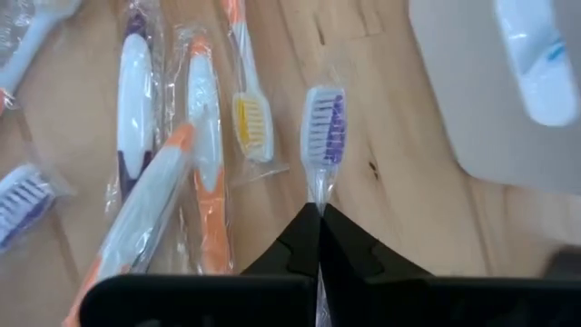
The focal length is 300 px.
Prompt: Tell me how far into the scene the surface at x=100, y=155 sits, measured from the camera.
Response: 125 mm

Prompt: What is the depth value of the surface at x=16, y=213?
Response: 112 mm

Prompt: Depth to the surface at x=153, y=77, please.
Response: 129 mm

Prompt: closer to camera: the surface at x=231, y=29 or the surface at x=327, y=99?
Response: the surface at x=327, y=99

